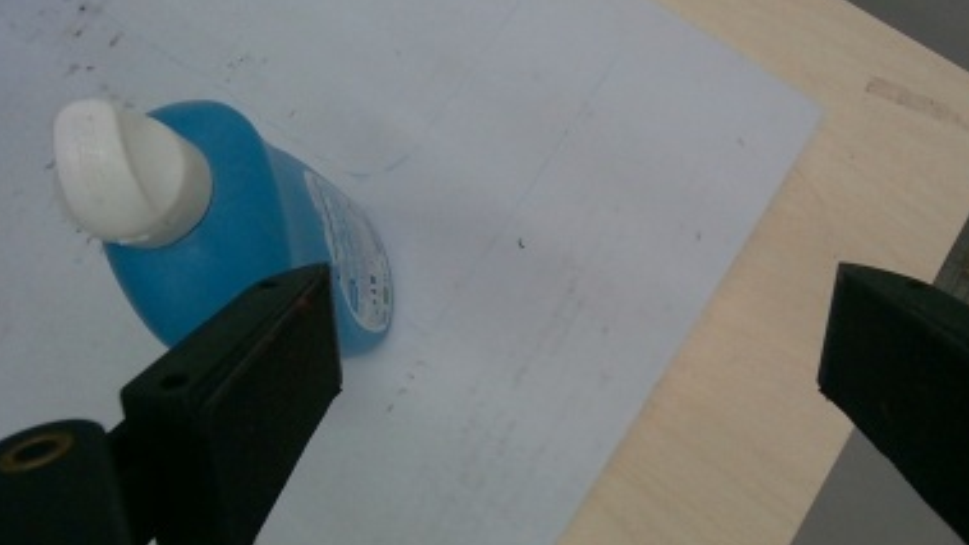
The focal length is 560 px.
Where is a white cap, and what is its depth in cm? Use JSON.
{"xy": [134, 172], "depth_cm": 13.3}
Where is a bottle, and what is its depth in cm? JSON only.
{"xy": [208, 211], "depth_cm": 16.0}
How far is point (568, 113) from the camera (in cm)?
34.5
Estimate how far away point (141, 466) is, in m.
0.06
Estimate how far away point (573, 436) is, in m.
0.31
